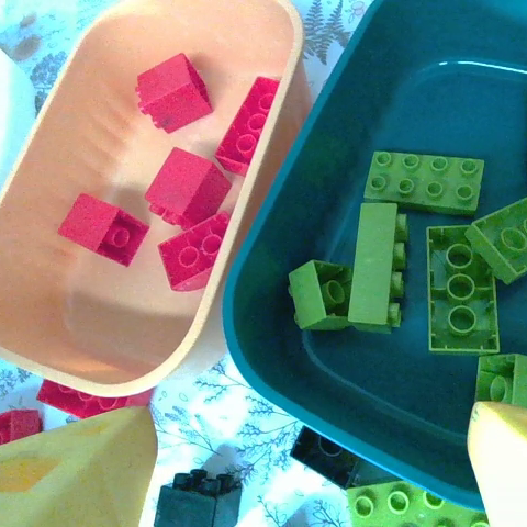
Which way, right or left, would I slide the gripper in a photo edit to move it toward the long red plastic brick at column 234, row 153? Left.
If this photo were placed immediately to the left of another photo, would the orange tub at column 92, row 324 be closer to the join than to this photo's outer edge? No.
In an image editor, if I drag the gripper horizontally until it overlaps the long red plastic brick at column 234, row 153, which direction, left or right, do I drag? Left.
